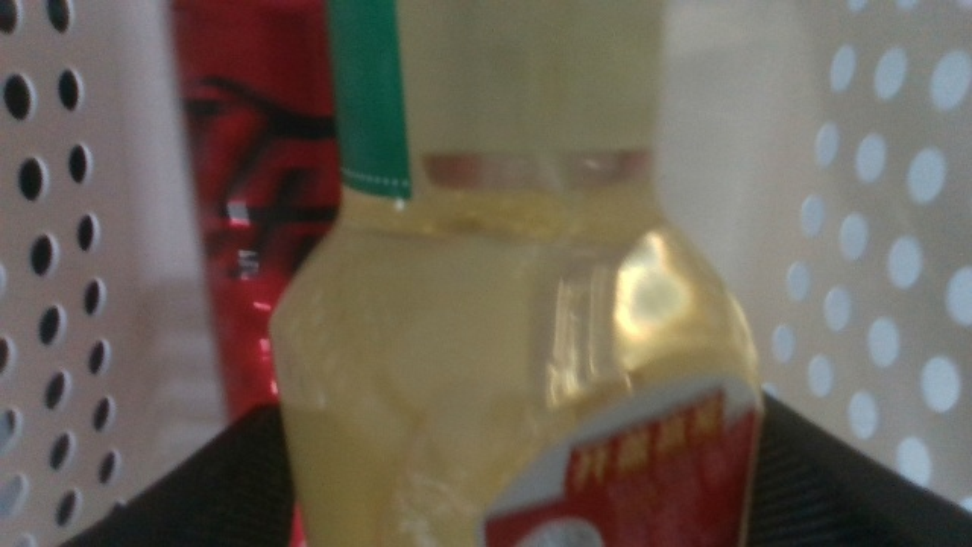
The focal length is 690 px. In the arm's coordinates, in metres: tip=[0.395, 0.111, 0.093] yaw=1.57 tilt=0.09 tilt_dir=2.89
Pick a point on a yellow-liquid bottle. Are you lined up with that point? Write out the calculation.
Yellow-liquid bottle: at (517, 306)
Where the gripper would land: (508, 452)
Gap right in the image ≈ 0.005 m
Gap up in the image ≈ 0.012 m
Image right, in the arm's axes = (cos(yaw), sin(yaw)) = (cos(1.57), sin(1.57)) = (0.001, 1.000)
Image up, in the arm's axes = (-sin(yaw), cos(yaw)) = (-1.000, 0.001)
Move = gap right · image right + gap up · image up = 0.005 · (0.001, 1.000) + 0.012 · (-1.000, 0.001) = (-0.012, 0.005) m
Target = tip + move = (0.395, 0.111) + (-0.012, 0.005) = (0.383, 0.116) m
Length of the move = √((-0.012)² + 0.005²) = 0.013 m
Lined up (within 0.02 m)? 0.013 < 0.02, so yes
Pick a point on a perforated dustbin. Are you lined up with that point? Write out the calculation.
Perforated dustbin: at (896, 199)
Where the gripper would land: (508, 452)
Gap right in the image ≈ 0.111 m
Gap up in the image ≈ 0.026 m
Image right, in the arm's axes = (cos(yaw), sin(yaw)) = (cos(1.57), sin(1.57)) = (0.001, 1.000)
Image up, in the arm's axes = (-sin(yaw), cos(yaw)) = (-1.000, 0.001)
Move = gap right · image right + gap up · image up = 0.111 · (0.001, 1.000) + 0.026 · (-1.000, 0.001) = (-0.026, 0.111) m
Target = tip + move = (0.395, 0.111) + (-0.026, 0.111) = (0.369, 0.222) m
Length of the move = √((-0.026)² + 0.111²) = 0.114 m
Lined up (within 0.02 m)? 0.114 ≥ 0.02, so no
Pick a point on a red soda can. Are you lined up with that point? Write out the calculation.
Red soda can: at (251, 183)
Where the gripper would land: (508, 452)
Gap right in the image ≈ -0.067 m
Gap up in the image ≈ 0.036 m
Image right, in the arm's axes = (cos(yaw), sin(yaw)) = (cos(1.57), sin(1.57)) = (0.001, 1.000)
Image up, in the arm's axes = (-sin(yaw), cos(yaw)) = (-1.000, 0.001)
Move = gap right · image right + gap up · image up = -0.067 · (0.001, 1.000) + 0.036 · (-1.000, 0.001) = (-0.036, -0.067) m
Target = tip + move = (0.395, 0.111) + (-0.036, -0.067) = (0.359, 0.044) m
Length of the move = √((-0.036)² + (-0.067)²) = 0.076 m
Lined up (within 0.02 m)? 0.076 ≥ 0.02, so no
